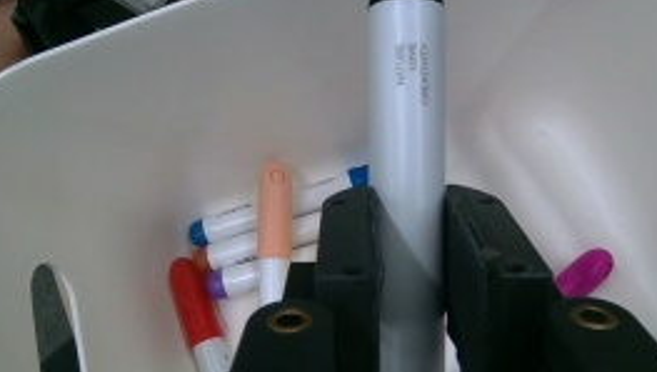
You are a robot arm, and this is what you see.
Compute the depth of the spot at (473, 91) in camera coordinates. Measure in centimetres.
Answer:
27.5
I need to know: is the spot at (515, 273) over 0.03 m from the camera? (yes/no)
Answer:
yes
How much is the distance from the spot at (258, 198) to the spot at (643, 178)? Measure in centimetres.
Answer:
18.5
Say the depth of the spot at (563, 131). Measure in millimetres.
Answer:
274
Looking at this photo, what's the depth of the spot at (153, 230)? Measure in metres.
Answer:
0.267
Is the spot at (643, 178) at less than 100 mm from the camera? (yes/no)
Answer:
no
